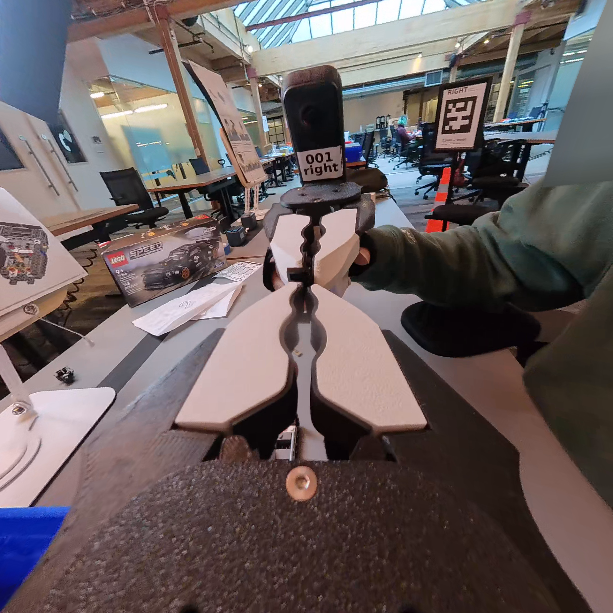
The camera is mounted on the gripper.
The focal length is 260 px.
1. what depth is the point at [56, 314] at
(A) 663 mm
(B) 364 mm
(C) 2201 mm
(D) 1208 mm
C
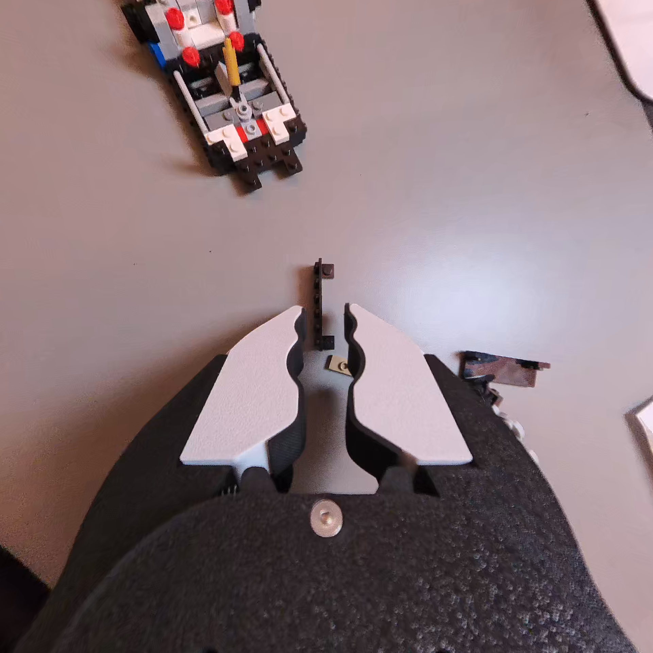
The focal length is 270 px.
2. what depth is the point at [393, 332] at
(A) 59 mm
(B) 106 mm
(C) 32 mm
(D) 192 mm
B
